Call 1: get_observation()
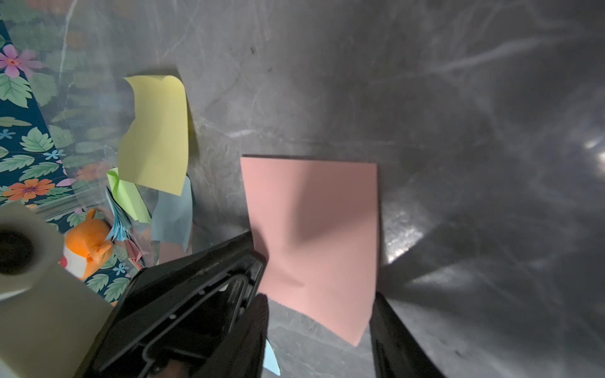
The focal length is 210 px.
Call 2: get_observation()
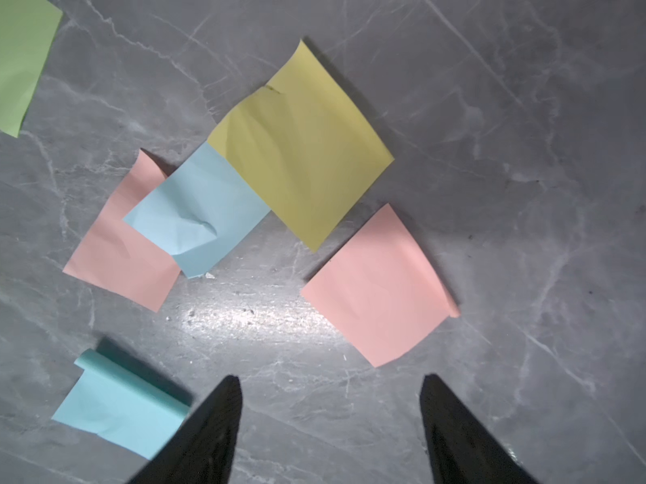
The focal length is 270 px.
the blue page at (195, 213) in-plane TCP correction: Left: 8 cm and up: 3 cm.
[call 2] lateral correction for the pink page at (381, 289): Right: 3 cm.
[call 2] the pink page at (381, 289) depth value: 17 cm.
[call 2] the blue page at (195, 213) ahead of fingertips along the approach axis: 8 cm.
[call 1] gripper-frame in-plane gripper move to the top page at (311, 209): Left: 0 cm and up: 3 cm.
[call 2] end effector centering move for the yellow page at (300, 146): Left: 1 cm and up: 6 cm.
